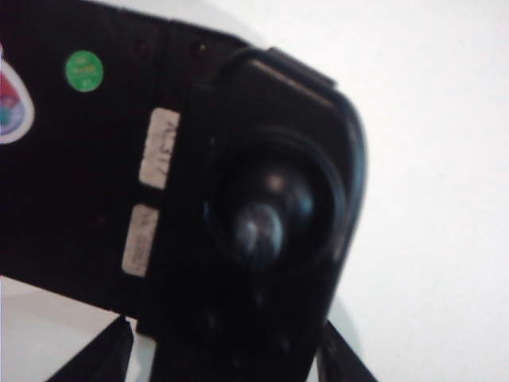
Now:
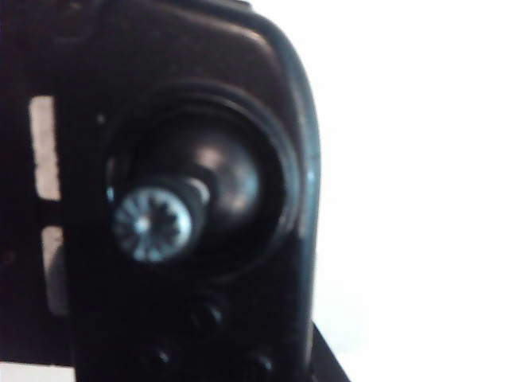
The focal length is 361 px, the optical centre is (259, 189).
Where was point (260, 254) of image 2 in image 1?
moved
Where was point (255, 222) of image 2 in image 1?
moved
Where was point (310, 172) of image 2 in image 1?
moved
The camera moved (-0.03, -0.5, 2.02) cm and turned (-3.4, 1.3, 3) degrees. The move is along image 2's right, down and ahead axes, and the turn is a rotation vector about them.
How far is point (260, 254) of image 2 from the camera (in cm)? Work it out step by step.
In image 1: it moved, so can't triangulate
Depth by eye ≈ 6.8 cm
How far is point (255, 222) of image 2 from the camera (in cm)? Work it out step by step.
In image 1: it moved, so can't triangulate
Depth by eye ≈ 6.7 cm
